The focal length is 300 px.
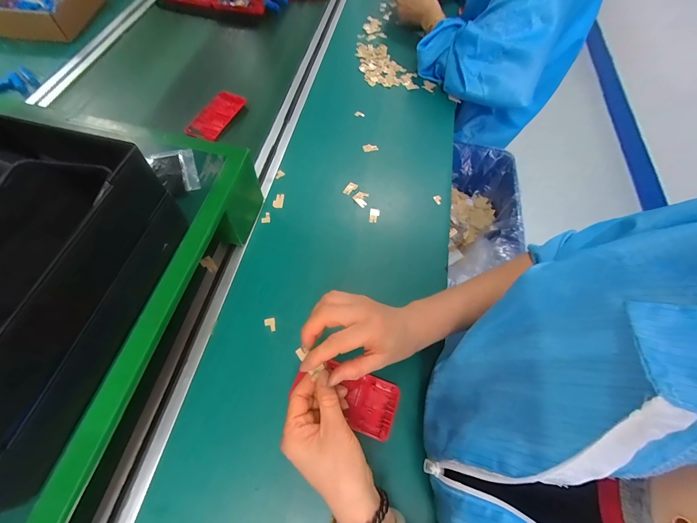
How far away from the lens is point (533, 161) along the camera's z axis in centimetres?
170.9

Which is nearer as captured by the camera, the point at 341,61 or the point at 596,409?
the point at 596,409

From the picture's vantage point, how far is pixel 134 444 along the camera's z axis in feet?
1.079

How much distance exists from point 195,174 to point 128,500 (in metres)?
0.353

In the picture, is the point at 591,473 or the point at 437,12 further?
the point at 437,12

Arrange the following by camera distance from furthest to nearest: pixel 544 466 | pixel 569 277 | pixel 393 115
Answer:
1. pixel 393 115
2. pixel 569 277
3. pixel 544 466

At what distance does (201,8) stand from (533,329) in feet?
3.124

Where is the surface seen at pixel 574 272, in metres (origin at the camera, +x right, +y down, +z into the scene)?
(0.172, 0.008, 0.230)

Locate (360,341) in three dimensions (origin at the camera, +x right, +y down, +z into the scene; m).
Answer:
(0.011, 0.074, 0.281)

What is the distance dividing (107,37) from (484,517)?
102.1 centimetres

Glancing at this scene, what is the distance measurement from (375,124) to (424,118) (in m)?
0.099

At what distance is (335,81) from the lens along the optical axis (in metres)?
0.633

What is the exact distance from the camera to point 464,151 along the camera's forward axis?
792 mm

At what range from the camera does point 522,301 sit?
0.258 m

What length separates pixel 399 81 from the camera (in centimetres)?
64.4

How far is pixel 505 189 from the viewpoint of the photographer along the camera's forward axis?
29.87 inches

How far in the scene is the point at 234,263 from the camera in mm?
432

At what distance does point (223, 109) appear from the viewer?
0.567m

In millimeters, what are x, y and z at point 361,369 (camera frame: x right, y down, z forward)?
(12, 102, 286)

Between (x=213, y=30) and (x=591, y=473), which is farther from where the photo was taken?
(x=213, y=30)

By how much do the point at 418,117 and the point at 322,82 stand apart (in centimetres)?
21.5

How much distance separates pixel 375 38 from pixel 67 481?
894 millimetres

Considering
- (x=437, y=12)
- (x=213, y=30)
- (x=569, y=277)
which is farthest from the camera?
(x=213, y=30)
